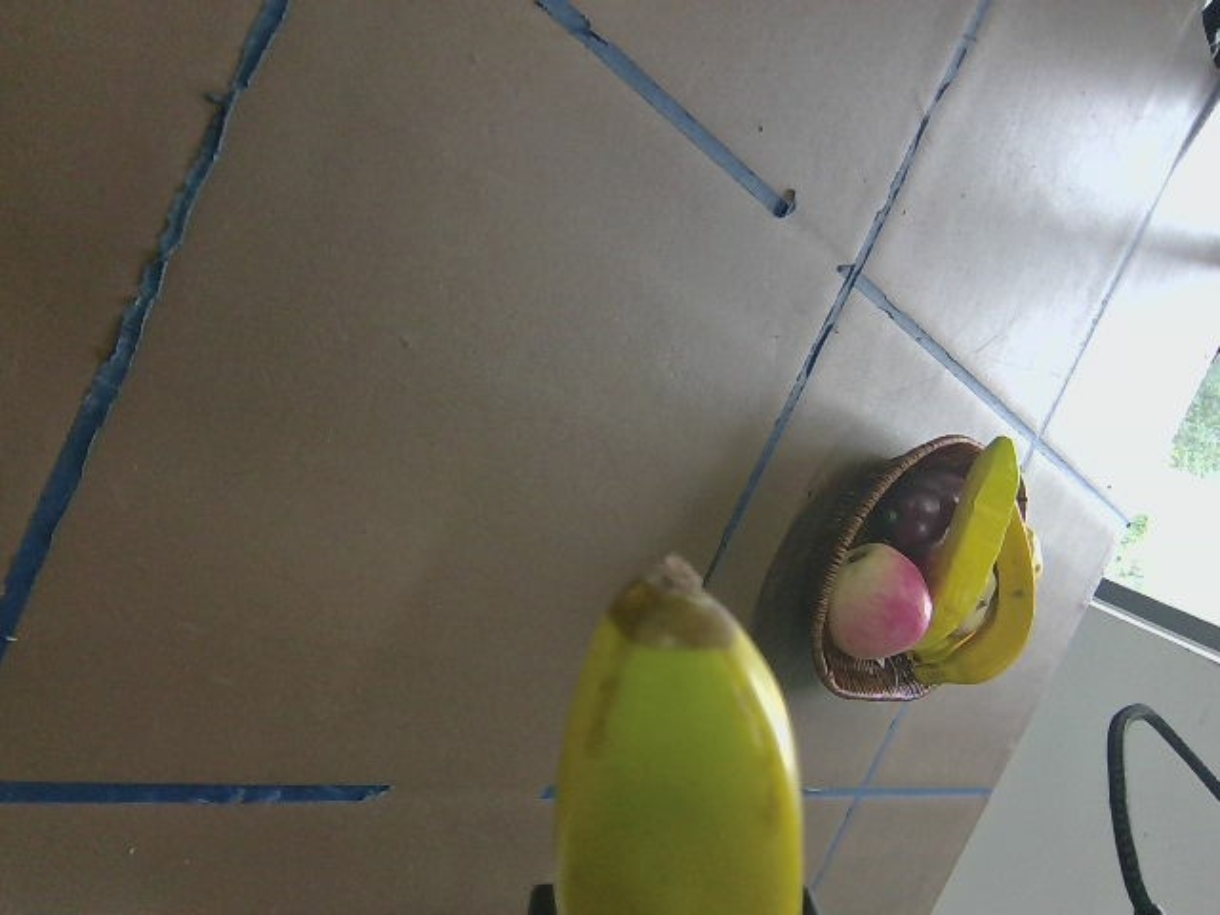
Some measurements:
Query: How far into the scene is the apple at <879, 618>, counting from the camera (millimeters)? No need to be exact. Answer in a sentence.
Result: In this image, the depth of the apple at <879, 618> is roughly 629 millimetres.
Query: What's the 3D distance the apple at <879, 618> to the banana at <679, 786> (millimeters)? No need to be exact. Answer in a sentence.
Result: The actual distance between the apple at <879, 618> and the banana at <679, 786> is close to 533 millimetres.
Query: How wide do my fingers need to spread to hold the apple at <879, 618> (millimeters)? No need to be exact. Answer in a sentence.
Result: To grasp the apple at <879, 618>, the gripper must open about 71 millimetres.
Query: Please report the distance between the lens and the banana at <679, 786>. (in millimeters) No need to be exact. Answer in a sentence.
Result: The camera sees the banana at <679, 786> at a depth of 131 millimetres.
